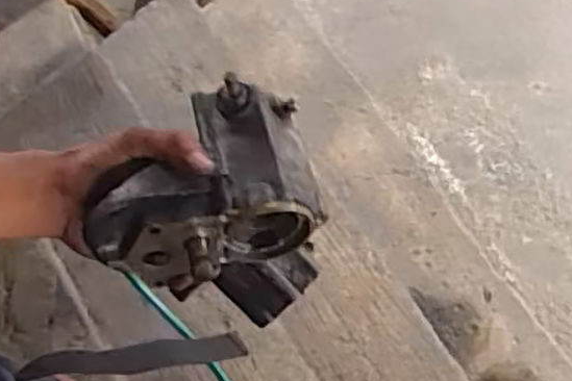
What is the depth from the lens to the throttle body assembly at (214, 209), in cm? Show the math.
Opposite edges: (102, 178), (317, 275)
Physical size across the view ≈ 17.8 cm
Apparent size = sqrt((317 - 102)^2 + (275 - 178)^2) = 236 px
Focal length ≈ 740 px
Depth = focal length * physical size / apparent size = 740 * 17.8 / 236 = 55.8 cm
